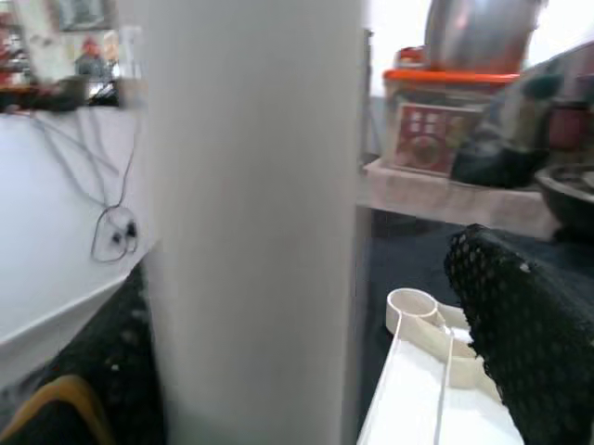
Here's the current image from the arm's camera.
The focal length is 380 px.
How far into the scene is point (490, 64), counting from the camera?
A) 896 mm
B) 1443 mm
A) 896 mm
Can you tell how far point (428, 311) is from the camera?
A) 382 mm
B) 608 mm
A) 382 mm
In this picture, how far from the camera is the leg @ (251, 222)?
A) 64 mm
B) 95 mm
A) 64 mm
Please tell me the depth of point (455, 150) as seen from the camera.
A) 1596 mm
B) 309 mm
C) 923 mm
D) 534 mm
C) 923 mm
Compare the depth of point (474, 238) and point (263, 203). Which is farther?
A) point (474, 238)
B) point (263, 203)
A) point (474, 238)
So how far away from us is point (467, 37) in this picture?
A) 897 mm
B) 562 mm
A) 897 mm
